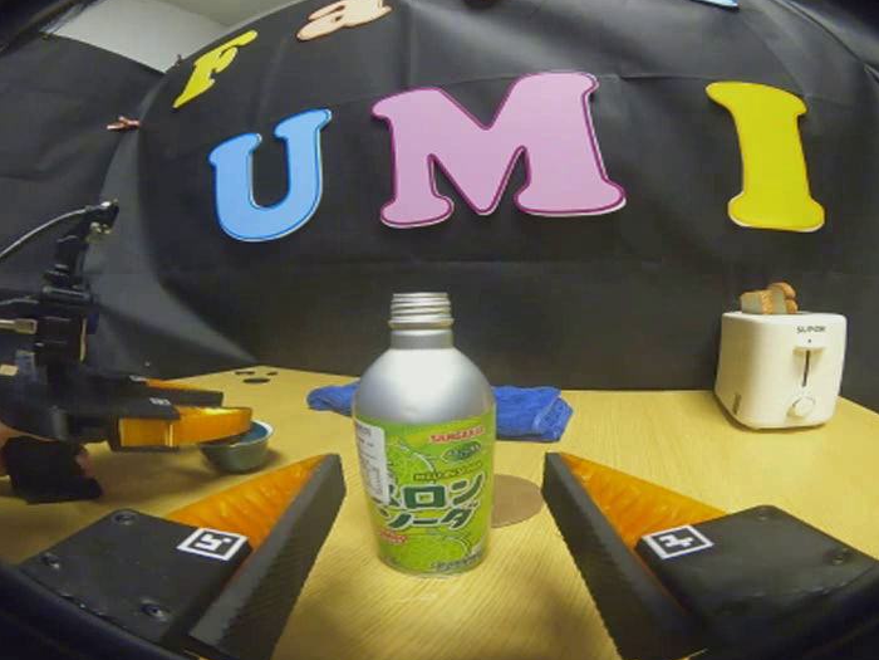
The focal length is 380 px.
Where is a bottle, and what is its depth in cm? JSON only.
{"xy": [421, 402], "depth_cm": 16.5}
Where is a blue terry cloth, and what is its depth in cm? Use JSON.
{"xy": [533, 409], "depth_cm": 44.4}
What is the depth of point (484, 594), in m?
0.166
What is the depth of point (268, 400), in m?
0.562
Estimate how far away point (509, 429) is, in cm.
41.6
